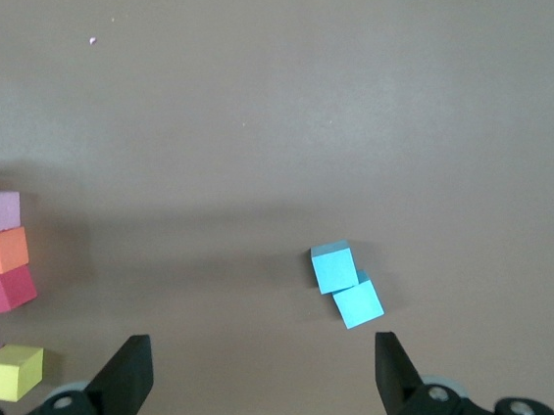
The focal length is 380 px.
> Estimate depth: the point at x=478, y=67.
Approximately 0.566 m.
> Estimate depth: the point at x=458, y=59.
Approximately 0.566 m.
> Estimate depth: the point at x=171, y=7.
Approximately 0.585 m.
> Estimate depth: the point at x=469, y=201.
Approximately 0.593 m.
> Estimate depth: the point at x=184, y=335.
Approximately 0.654 m.
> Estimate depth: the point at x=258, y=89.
Approximately 0.592 m.
